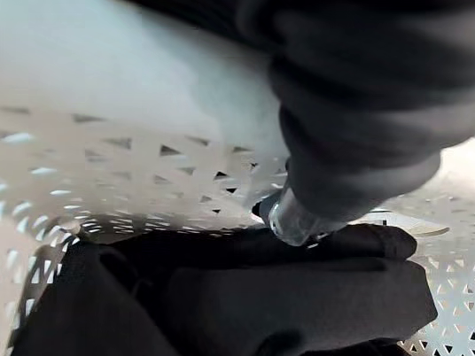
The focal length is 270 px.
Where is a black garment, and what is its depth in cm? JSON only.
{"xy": [158, 314], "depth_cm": 11.8}
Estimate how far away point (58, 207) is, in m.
0.105
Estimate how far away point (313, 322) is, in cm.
11.2
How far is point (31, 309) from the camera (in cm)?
11.1
